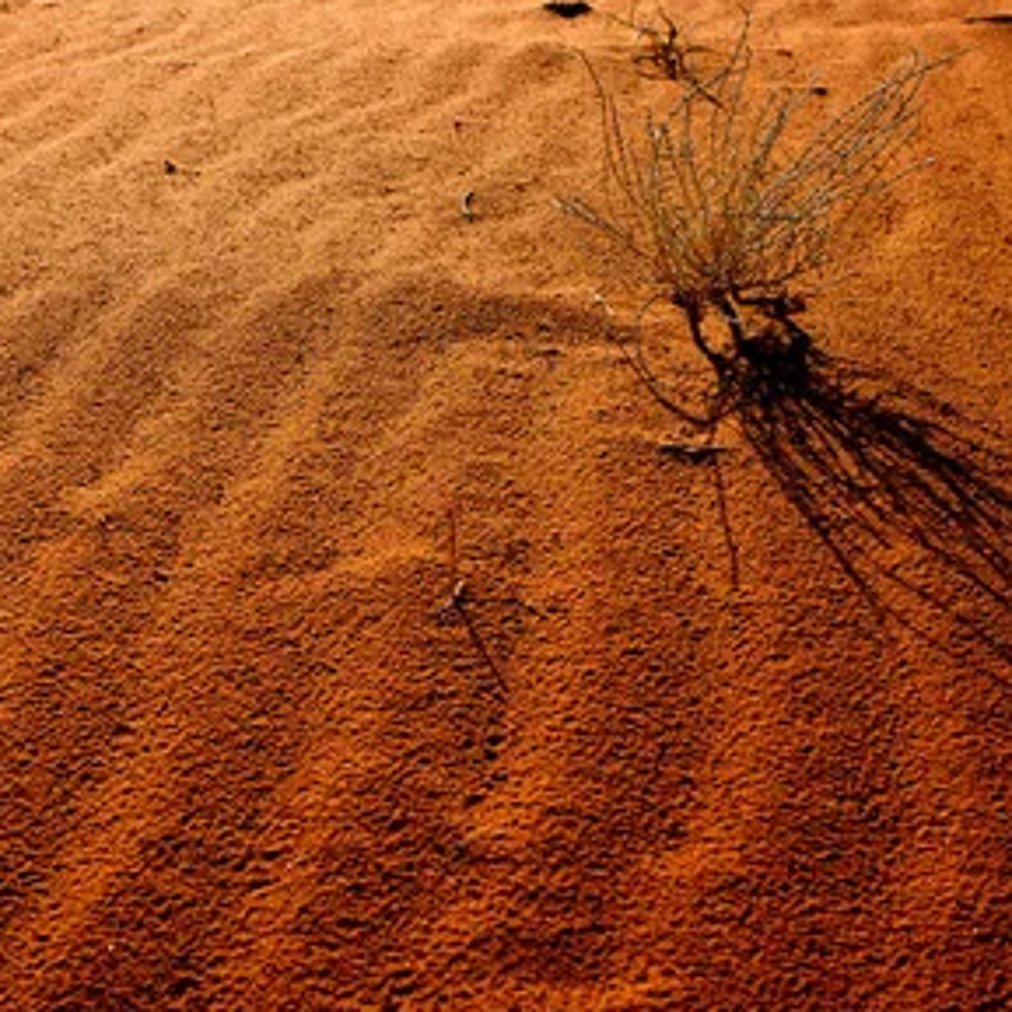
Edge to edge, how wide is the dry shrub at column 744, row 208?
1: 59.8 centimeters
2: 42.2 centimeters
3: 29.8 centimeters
3
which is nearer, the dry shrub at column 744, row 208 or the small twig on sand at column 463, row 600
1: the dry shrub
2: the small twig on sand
2
